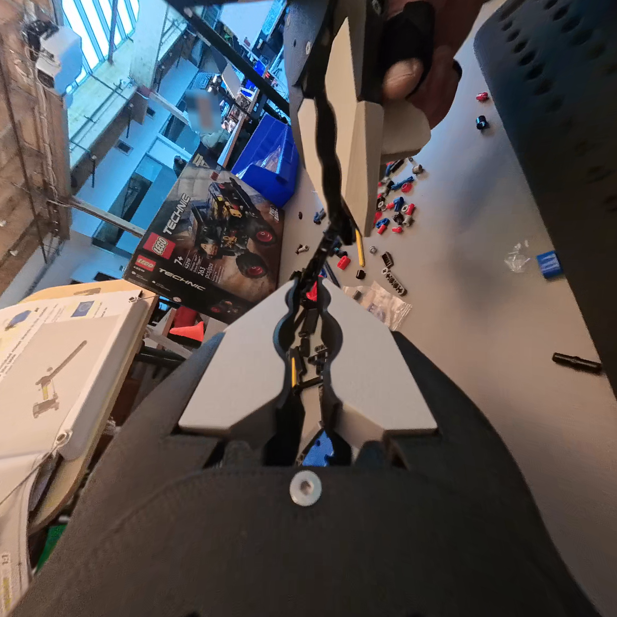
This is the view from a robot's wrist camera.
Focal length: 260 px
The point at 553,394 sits 5.0in from the camera.
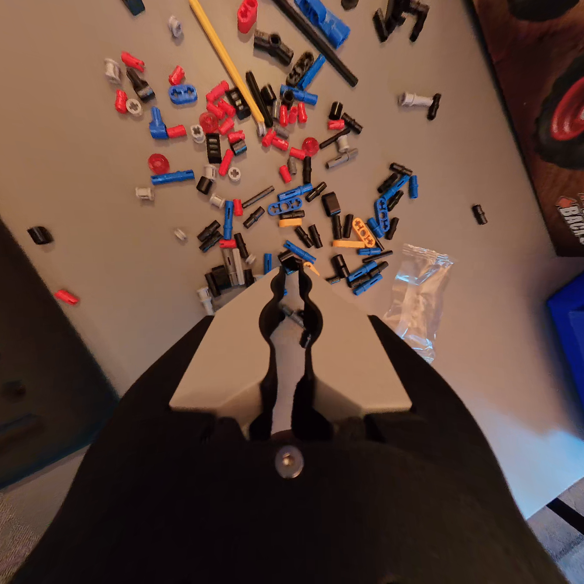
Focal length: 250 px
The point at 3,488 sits 5.2in from the camera.
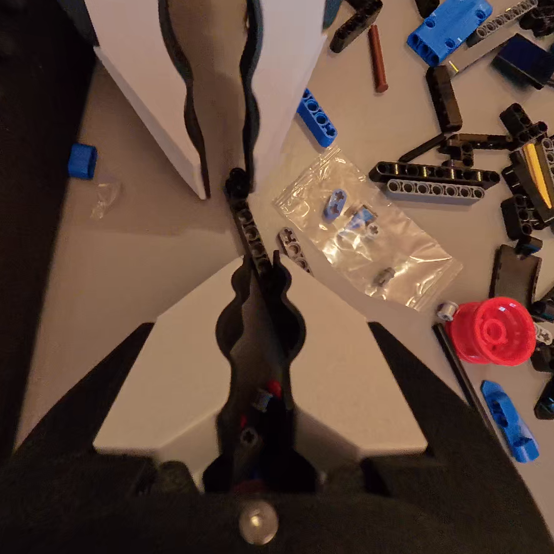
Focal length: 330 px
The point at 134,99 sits 4.3in from the camera.
